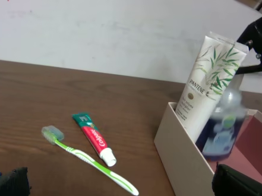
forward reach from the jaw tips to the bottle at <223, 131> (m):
0.187
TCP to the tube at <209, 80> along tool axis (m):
0.170
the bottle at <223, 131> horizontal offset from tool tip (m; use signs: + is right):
0.168
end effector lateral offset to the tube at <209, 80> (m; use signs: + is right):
0.121
